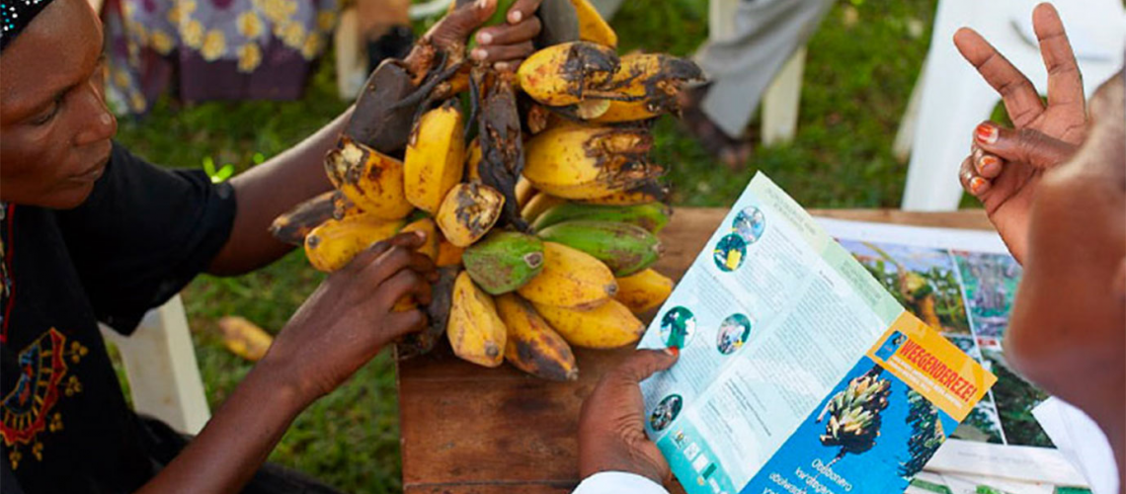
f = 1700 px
Need depth of the green banana at (608, 213) from the camera.
(A) 5.1 feet
(B) 9.6 feet
(A)
How far from the camera would you say the yellow banana at (589, 161) is?
(A) 4.8 feet
(B) 7.9 feet
(A)
